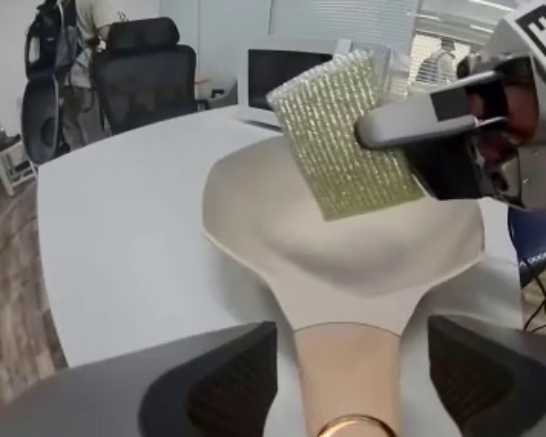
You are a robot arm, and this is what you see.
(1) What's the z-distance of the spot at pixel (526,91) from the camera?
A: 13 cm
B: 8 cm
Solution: B
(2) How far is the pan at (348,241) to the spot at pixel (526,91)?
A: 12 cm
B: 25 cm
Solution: B
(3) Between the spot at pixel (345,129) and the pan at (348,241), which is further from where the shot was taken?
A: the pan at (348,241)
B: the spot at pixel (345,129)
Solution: A
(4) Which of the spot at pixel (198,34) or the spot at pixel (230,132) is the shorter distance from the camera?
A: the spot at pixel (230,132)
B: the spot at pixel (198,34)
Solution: A
